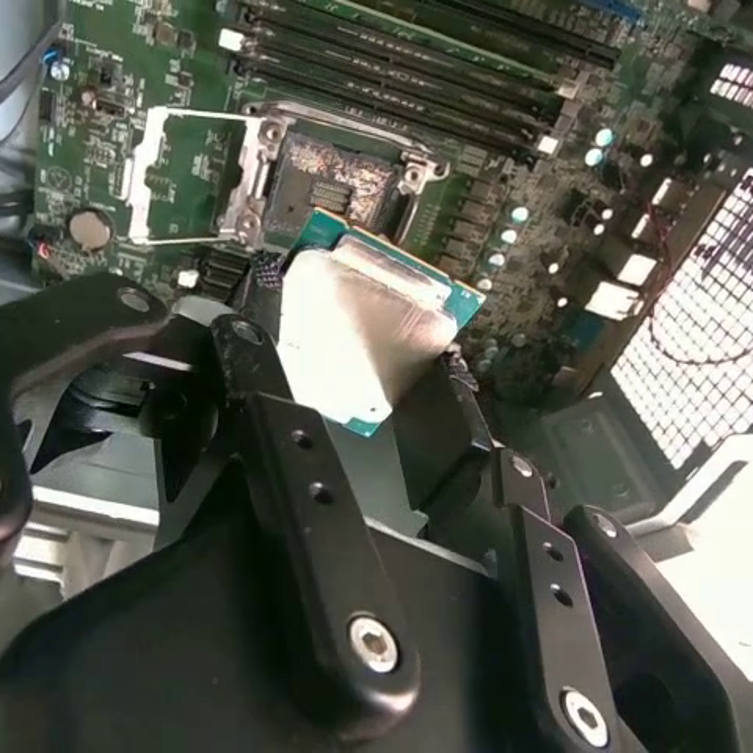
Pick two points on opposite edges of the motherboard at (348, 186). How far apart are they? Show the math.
Physical size ~ 30.0 cm
Endpoints: (36, 186), (650, 186)
Apparent size = 650 - 36 = 614 px
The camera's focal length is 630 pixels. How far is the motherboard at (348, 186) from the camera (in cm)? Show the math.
Distance from the camera = focal length * physical size / apparent size = 630 * 30.0 / 614 = 30.8 cm
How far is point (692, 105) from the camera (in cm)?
28.0
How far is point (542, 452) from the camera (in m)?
0.318
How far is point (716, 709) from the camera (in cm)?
8.2
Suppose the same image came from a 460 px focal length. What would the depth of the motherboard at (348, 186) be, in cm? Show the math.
Distance from the camera = focal length * physical size / apparent size = 460 * 30.0 / 614 = 22.5 cm
